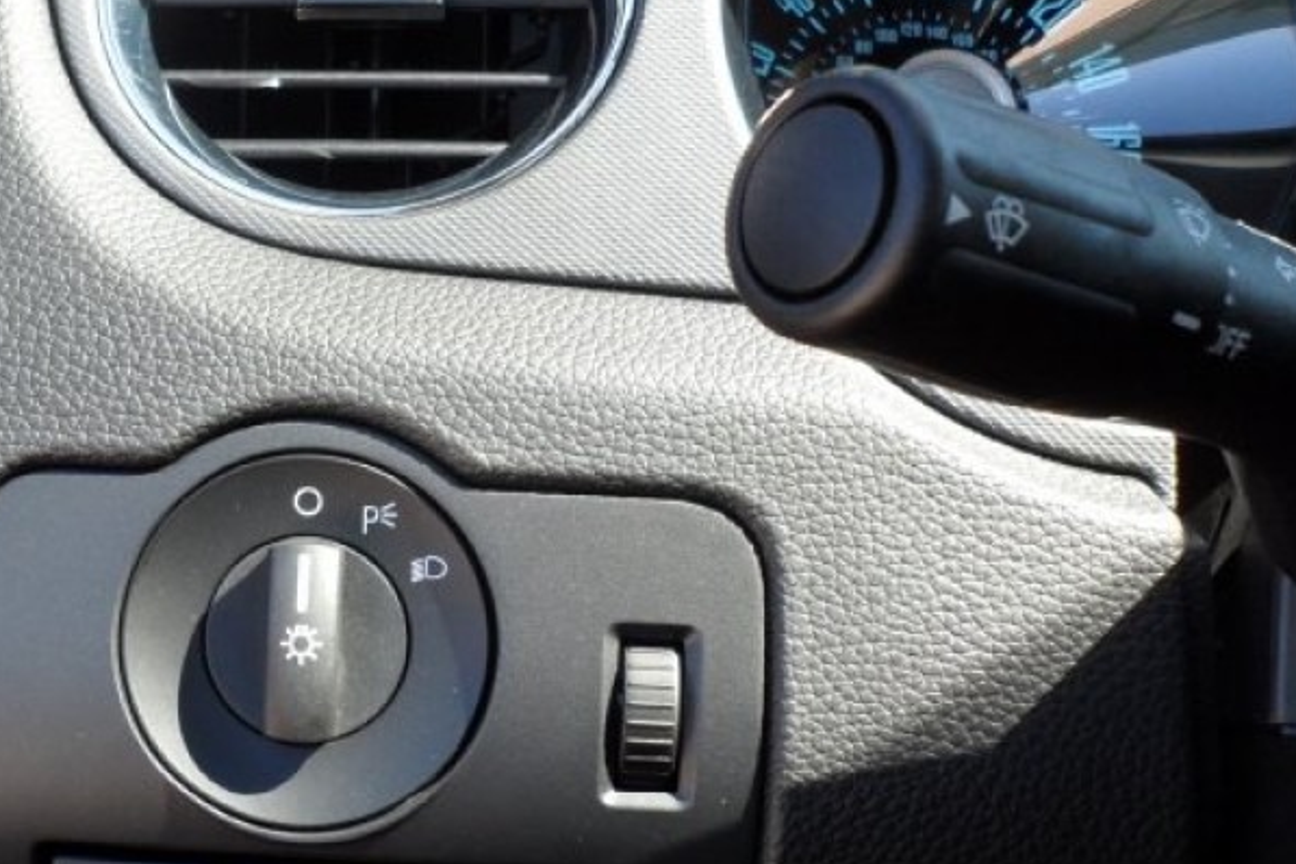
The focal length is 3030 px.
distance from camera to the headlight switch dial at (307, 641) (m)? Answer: Roughly 0.498 m.
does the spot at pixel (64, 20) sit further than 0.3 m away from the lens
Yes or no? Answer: Yes.
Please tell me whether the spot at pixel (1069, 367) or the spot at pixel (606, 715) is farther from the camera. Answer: The spot at pixel (606, 715).
